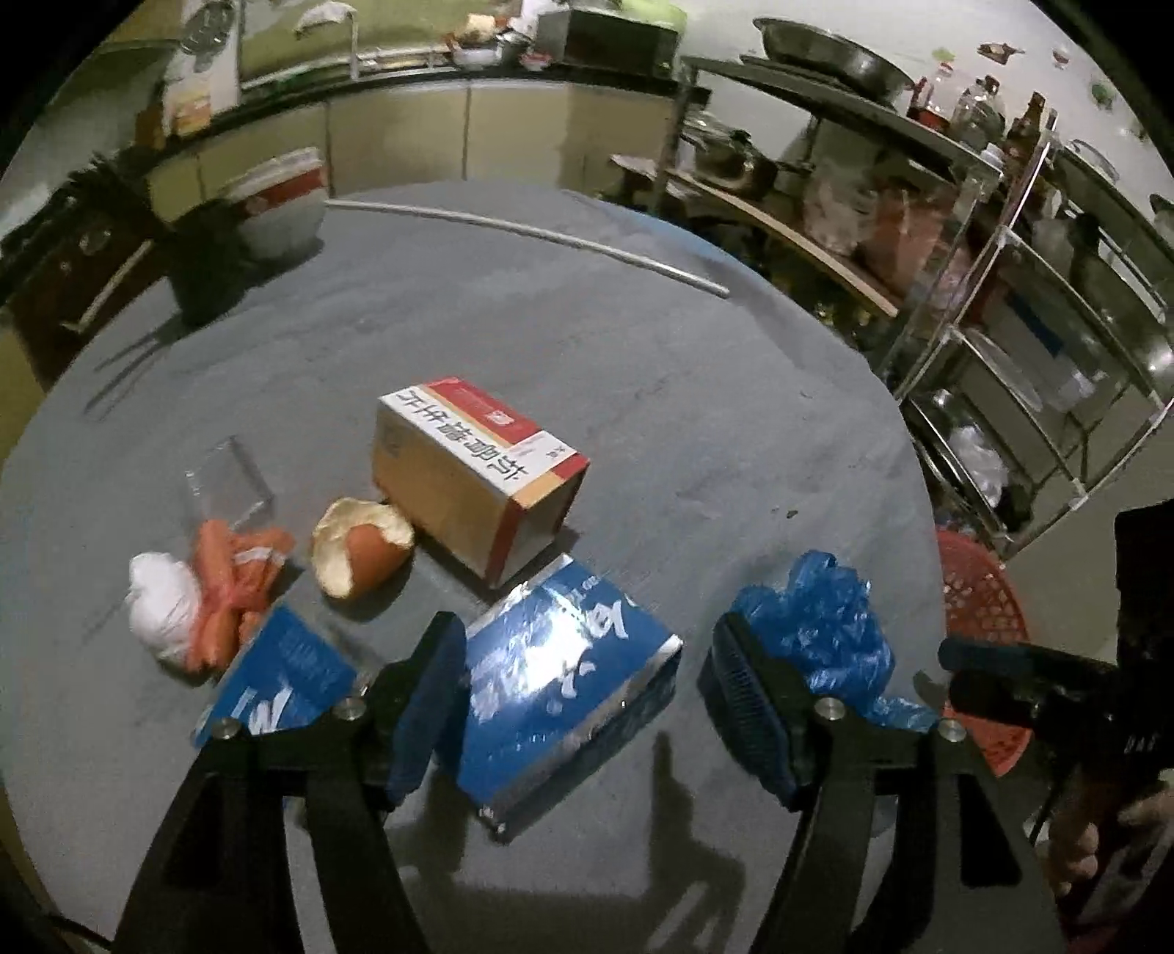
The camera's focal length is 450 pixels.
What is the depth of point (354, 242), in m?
0.366
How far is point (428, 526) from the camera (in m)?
0.182
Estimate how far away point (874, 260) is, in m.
0.575
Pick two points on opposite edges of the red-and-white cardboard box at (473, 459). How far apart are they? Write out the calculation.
Physical span: about 6.4 cm
Edge pixels: (425, 532), (508, 407)
Span in the image = sqrt((508 - 425)^2 + (532 - 407)^2) = 150 px
